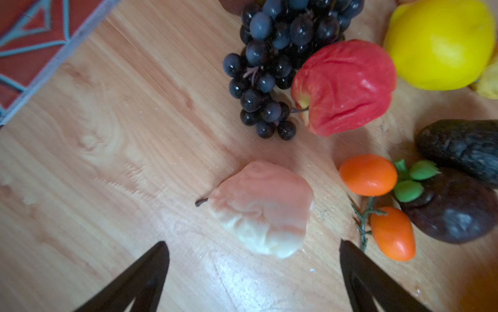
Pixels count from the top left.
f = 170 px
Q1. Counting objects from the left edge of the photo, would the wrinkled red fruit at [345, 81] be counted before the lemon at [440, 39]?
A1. yes

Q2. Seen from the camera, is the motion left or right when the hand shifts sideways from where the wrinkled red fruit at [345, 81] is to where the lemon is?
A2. right

